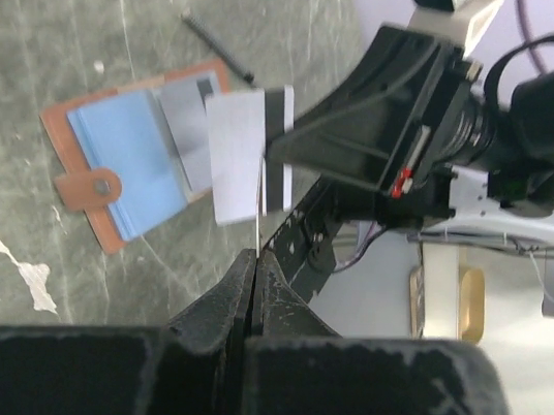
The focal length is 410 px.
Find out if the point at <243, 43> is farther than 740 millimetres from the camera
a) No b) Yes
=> a
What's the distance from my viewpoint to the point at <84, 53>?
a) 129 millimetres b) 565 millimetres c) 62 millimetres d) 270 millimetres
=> d
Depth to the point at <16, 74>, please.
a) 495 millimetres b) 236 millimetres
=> b
